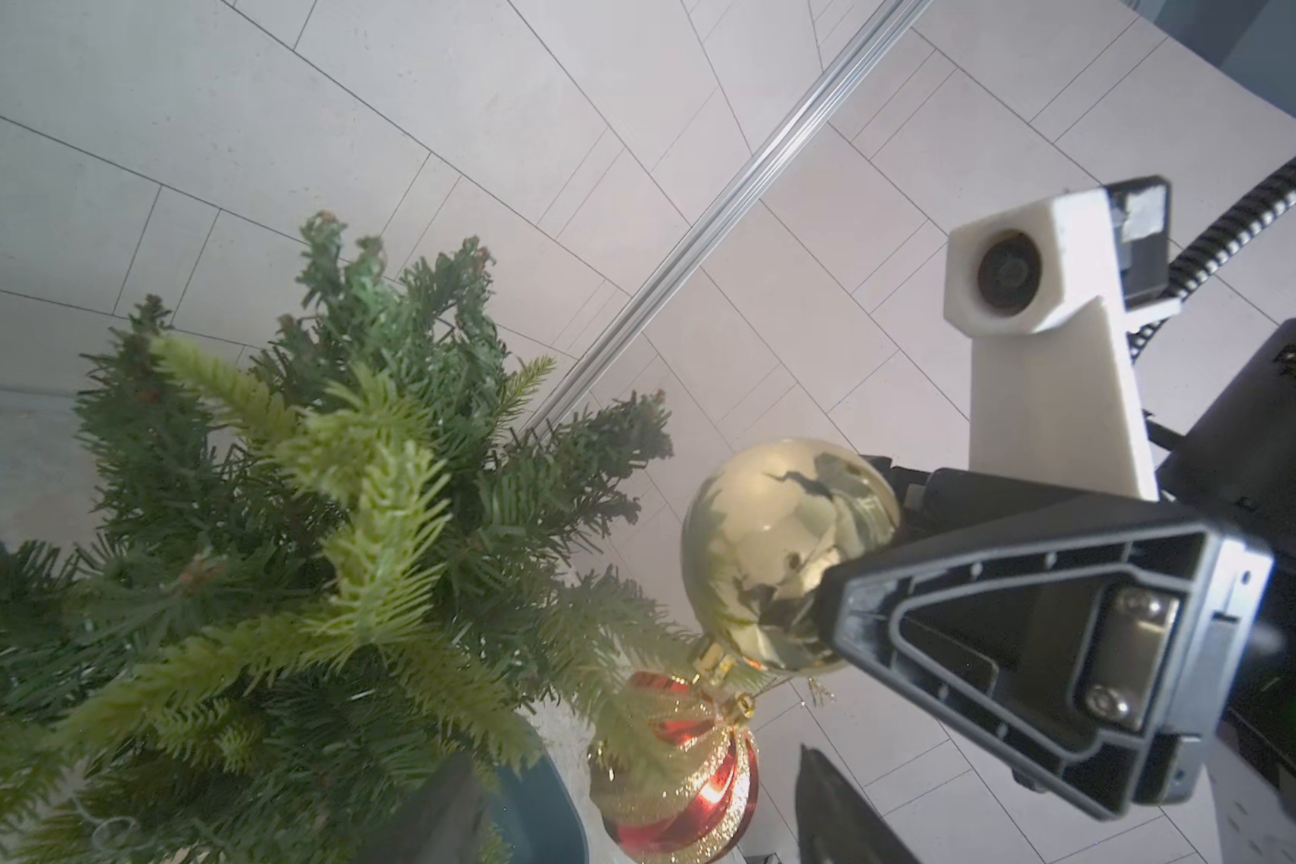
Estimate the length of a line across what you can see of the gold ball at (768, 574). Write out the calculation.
Physical size: about 5.7 cm
Edges: (734, 653), (826, 443)
Size in pixels = sqrt((826 - 734)^2 + (653 - 443)^2) = 229 px
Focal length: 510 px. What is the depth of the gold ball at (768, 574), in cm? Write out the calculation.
Distance = focal length * physical size / size in pixels = 510 * 5.7 / 229 = 12.7 cm
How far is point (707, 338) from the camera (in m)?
0.76
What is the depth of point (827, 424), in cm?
69.6
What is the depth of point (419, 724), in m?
0.20
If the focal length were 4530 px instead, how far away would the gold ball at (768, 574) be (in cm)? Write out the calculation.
Distance = focal length * physical size / size in pixels = 4530 * 5.7 / 229 = 112.8 cm
